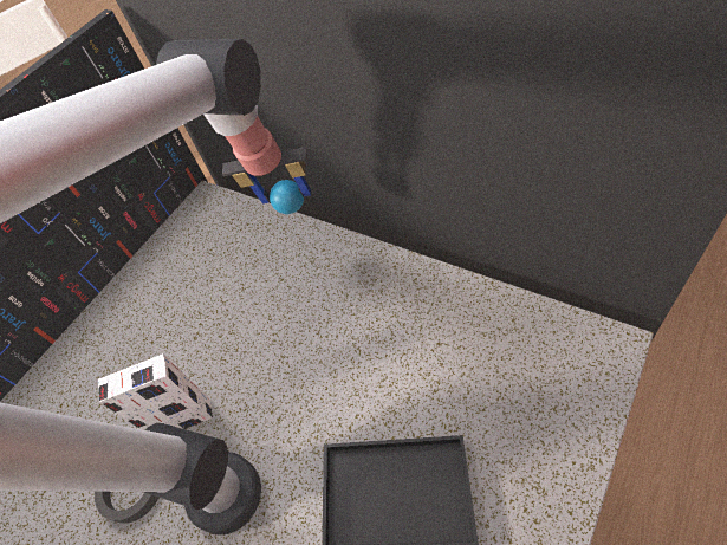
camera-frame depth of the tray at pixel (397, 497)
Around 75.7 cm.
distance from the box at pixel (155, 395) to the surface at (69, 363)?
Around 34.1 cm.
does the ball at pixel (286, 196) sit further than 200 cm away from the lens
No.
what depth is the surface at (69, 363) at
Around 98.3 cm.
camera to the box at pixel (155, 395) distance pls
Around 76.2 cm.
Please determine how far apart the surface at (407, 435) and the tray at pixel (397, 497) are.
Around 8.9 cm.
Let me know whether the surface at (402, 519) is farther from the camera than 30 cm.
Yes.
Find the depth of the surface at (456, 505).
Around 74.0 cm.
